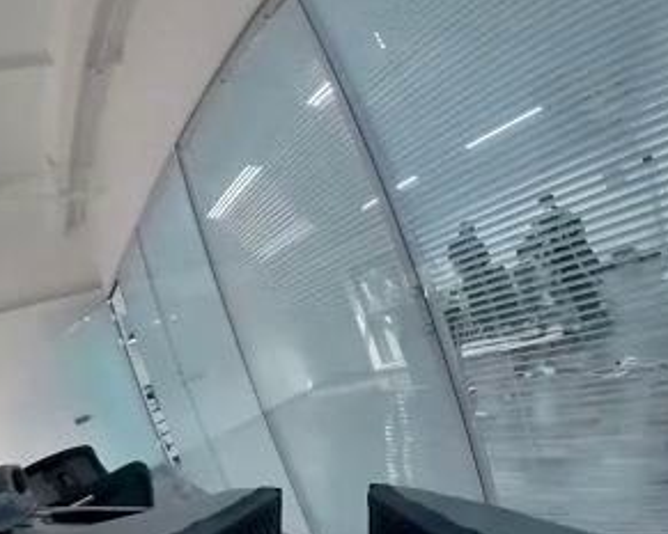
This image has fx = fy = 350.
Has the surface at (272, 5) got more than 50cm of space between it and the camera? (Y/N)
Y
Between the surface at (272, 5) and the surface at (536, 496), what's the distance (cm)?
about 184.3cm
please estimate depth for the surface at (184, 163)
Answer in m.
about 1.801m
